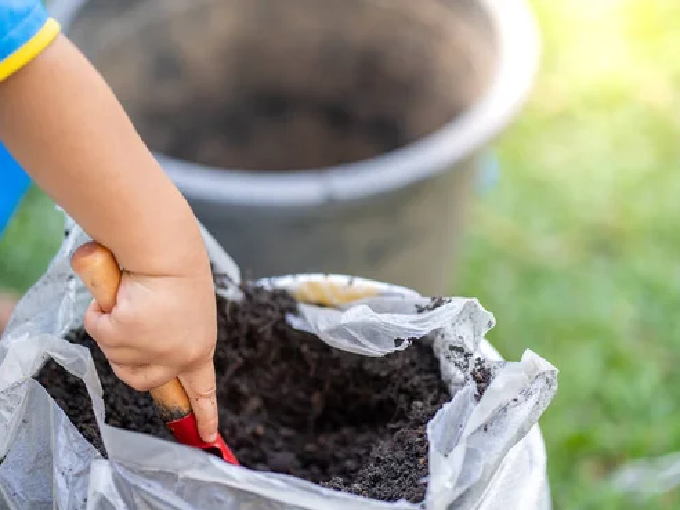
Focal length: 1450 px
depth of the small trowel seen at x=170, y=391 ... 32.7 inches
